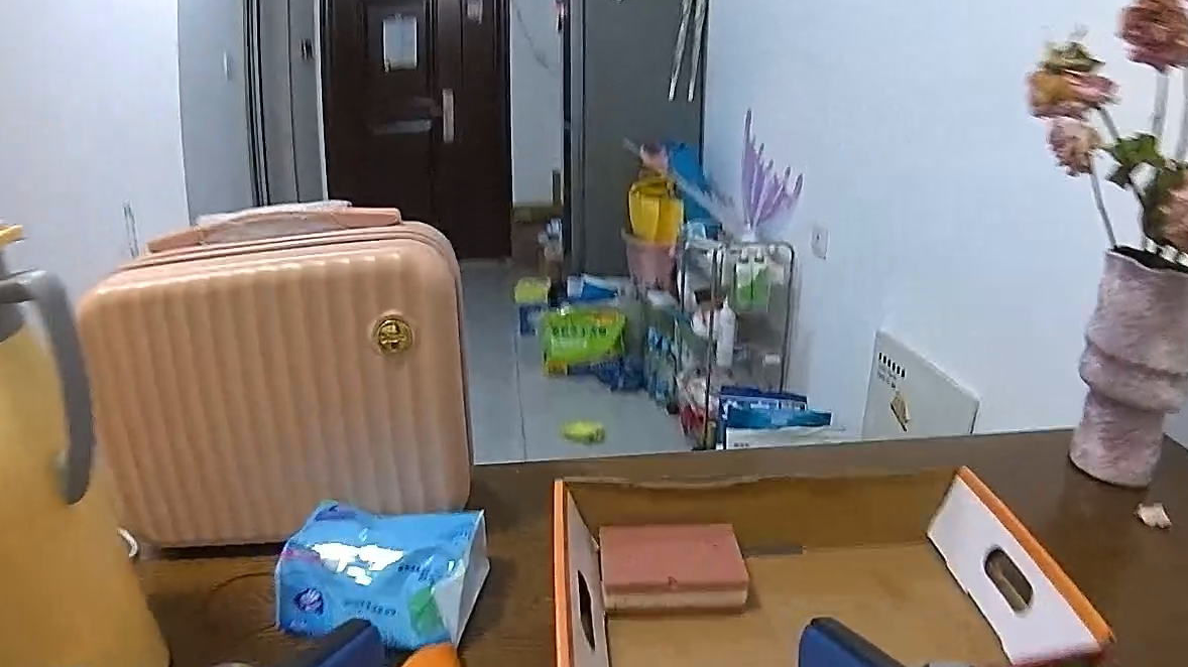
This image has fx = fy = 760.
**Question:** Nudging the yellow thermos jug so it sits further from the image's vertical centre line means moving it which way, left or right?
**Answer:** Left.

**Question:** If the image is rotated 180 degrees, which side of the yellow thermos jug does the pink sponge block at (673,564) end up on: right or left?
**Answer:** Left.

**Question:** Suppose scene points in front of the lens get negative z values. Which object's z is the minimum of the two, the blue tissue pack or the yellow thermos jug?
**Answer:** The blue tissue pack.

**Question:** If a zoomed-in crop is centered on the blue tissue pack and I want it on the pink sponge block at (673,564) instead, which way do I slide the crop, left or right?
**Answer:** Right.

